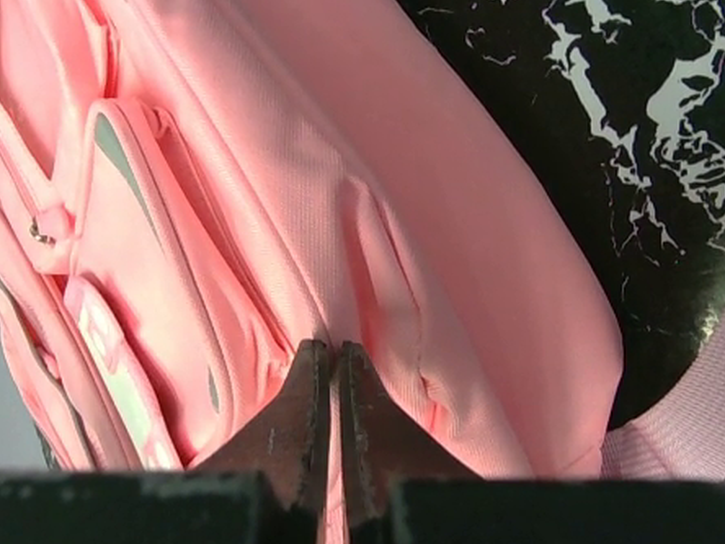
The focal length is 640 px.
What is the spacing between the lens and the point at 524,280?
0.625 feet

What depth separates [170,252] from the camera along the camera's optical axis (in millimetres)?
173

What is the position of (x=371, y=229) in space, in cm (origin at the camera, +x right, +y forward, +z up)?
(0.2, 15.7, 1.1)

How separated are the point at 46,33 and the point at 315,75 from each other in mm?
102

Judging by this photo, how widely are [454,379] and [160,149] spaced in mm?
104

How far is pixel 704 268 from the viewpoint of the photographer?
0.634 ft

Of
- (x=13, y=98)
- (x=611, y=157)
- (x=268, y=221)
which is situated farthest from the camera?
(x=13, y=98)

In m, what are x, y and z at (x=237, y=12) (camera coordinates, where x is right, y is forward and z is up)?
(-0.034, 0.171, 0.071)

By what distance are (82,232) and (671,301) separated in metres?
0.22

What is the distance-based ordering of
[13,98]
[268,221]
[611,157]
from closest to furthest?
[268,221] < [611,157] < [13,98]

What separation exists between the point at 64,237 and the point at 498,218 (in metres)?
0.19

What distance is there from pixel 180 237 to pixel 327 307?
5.2 centimetres

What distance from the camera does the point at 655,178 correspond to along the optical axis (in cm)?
19.7

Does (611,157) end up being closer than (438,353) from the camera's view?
No

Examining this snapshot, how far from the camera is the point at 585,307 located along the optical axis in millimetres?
196

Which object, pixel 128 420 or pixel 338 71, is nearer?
pixel 338 71

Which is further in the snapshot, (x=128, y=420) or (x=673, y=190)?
(x=128, y=420)

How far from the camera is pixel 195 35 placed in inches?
6.52

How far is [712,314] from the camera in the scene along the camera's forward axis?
0.20 meters

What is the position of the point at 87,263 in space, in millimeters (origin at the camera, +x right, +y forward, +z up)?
(-117, 269, 4)

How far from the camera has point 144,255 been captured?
22.1 centimetres

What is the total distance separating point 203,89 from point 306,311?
0.212ft

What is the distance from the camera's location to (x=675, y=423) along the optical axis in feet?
0.62
